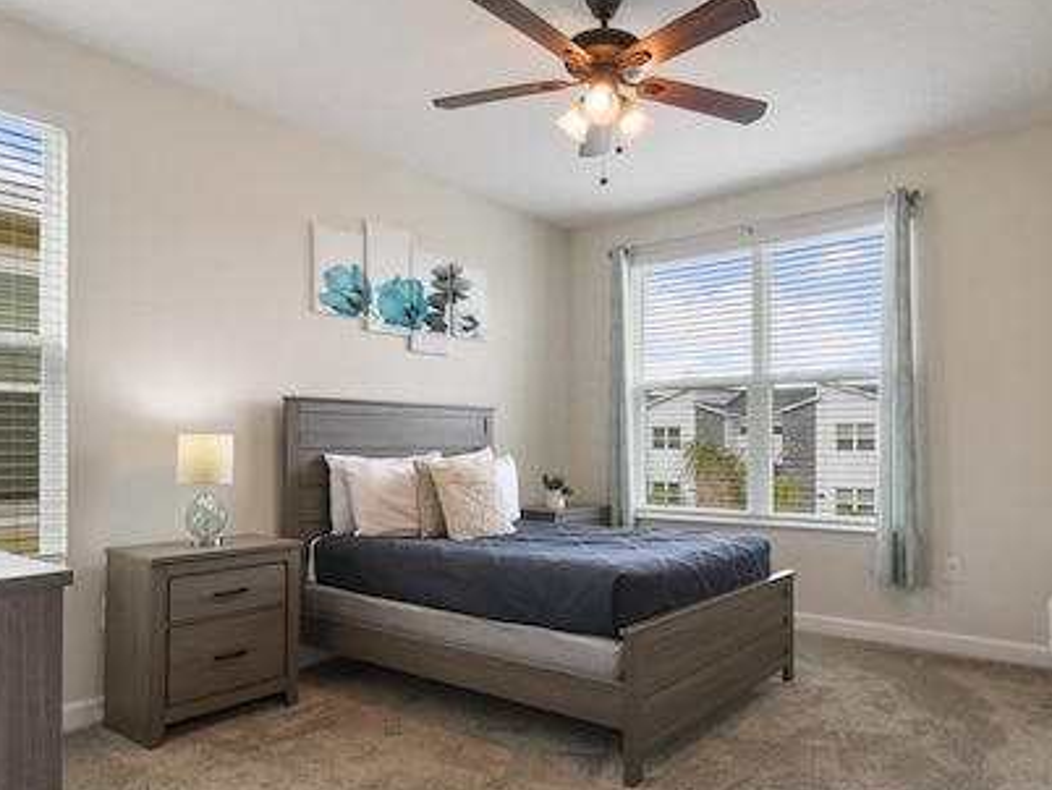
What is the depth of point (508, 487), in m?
4.414
